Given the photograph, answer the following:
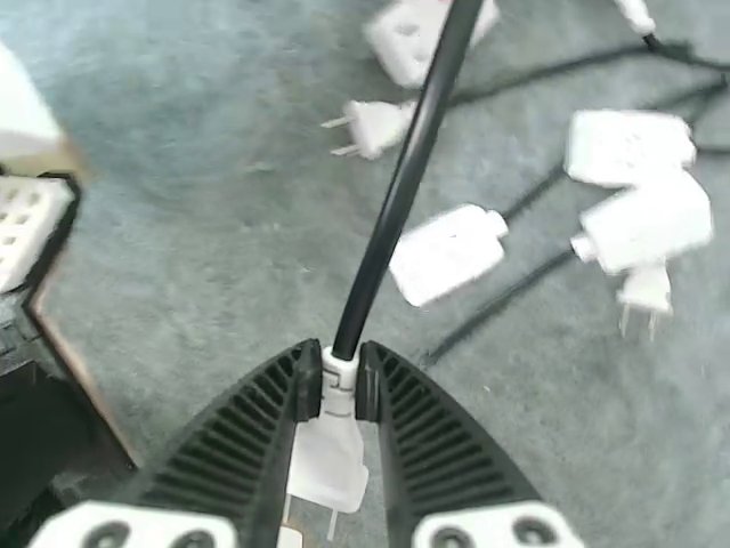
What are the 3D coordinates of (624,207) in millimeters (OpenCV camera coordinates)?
(114, -31, 237)

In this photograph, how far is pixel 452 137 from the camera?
0.244m

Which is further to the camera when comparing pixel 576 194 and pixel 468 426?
pixel 576 194

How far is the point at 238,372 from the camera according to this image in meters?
0.254

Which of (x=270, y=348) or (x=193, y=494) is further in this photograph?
(x=270, y=348)

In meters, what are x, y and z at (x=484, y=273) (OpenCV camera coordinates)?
(0.054, -0.001, 0.256)

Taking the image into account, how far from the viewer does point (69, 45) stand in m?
0.222

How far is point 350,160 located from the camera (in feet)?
0.791

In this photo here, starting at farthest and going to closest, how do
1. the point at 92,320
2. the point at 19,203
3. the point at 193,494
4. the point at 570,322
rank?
1. the point at 570,322
2. the point at 92,320
3. the point at 19,203
4. the point at 193,494

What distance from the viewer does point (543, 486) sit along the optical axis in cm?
28.0

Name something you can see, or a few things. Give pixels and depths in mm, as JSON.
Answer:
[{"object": "white two-prong plug", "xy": [330, 462], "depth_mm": 135}, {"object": "loose plug", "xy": [372, 129], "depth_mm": 226}]

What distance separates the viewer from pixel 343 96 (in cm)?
23.6

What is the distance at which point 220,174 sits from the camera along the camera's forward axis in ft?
0.776

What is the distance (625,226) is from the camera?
0.238 meters

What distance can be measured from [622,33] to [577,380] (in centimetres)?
17.2

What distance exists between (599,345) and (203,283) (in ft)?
0.664

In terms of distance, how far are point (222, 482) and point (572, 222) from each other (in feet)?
0.717

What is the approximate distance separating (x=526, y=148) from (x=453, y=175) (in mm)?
37
